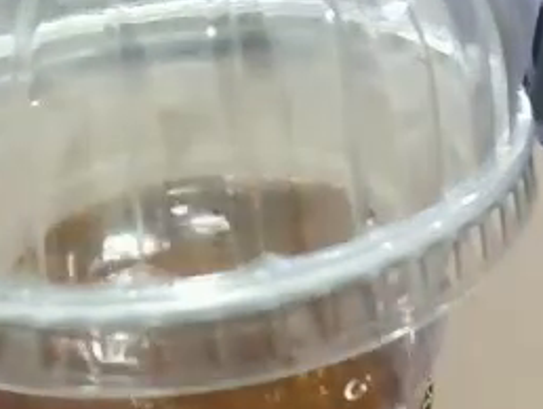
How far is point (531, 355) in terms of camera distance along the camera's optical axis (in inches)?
12.67

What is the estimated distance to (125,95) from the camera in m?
0.08

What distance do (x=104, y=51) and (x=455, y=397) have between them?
26.0 cm

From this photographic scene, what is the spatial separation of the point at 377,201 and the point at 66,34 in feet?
0.13

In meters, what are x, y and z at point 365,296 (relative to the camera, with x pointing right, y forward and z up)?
(0.010, 0.081, -0.010)

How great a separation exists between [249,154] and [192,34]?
0.01 metres

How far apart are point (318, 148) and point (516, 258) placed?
0.32m

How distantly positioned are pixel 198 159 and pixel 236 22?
16mm

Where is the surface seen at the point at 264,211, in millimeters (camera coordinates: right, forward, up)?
(-1, 84, -1)

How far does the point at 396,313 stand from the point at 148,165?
32 mm

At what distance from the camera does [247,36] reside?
0.278 feet

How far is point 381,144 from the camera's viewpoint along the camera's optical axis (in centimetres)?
8.6

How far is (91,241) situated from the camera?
0.08 m

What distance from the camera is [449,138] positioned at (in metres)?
0.09

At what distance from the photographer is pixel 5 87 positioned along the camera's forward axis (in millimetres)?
84

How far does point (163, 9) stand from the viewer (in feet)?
0.28

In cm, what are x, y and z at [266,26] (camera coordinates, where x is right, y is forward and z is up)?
(0.0, 8.5, 2.0)

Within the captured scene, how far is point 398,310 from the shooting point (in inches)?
3.29
